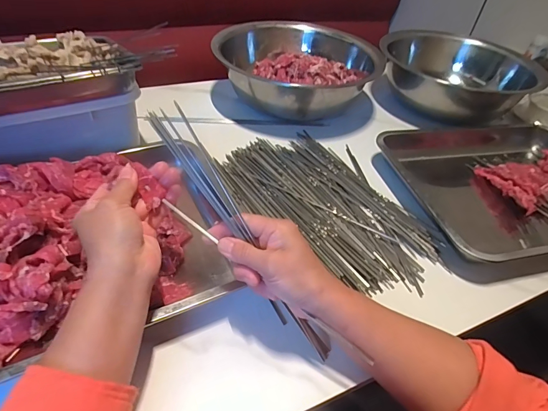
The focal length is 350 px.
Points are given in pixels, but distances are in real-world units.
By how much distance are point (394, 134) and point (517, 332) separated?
4.069 feet

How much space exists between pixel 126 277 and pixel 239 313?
14.5cm

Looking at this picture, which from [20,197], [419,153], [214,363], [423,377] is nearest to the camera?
[423,377]

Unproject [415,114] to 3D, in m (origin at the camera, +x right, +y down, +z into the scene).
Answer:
(0.328, -0.210, 0.822)

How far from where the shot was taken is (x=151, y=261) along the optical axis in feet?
1.027

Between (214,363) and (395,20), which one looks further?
(395,20)

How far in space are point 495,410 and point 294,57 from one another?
0.684 m

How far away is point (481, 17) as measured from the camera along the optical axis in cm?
127.3

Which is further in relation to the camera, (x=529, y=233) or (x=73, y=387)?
(x=529, y=233)

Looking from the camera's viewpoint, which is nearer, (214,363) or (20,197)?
(214,363)

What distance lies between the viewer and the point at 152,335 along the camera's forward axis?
363mm

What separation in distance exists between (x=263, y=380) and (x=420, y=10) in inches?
65.73

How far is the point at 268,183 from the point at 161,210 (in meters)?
0.219

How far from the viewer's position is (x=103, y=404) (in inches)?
9.99

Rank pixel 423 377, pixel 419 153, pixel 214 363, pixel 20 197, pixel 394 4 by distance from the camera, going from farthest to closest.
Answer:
pixel 394 4 → pixel 419 153 → pixel 20 197 → pixel 214 363 → pixel 423 377

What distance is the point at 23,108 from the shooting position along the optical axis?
1.723 feet

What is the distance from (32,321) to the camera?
13.38 inches

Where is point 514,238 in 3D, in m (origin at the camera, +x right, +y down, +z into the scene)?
(0.392, 0.053, 0.579)

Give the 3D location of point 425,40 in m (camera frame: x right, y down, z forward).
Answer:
(0.388, -0.423, 0.907)

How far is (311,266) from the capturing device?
0.320 m

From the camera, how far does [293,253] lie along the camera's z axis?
0.317 m

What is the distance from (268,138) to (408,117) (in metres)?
0.388

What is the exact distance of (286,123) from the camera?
70.2 centimetres
